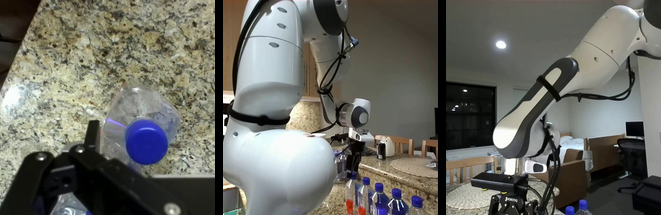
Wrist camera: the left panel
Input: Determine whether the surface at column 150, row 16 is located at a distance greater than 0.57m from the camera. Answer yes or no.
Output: no
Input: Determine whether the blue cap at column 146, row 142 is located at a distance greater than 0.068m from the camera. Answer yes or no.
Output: yes
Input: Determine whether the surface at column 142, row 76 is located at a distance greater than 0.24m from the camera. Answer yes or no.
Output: yes
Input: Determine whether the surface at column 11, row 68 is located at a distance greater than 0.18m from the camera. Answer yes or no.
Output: yes
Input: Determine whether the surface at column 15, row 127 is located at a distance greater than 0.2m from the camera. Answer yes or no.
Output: yes
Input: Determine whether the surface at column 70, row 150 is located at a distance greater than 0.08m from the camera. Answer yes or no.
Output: yes
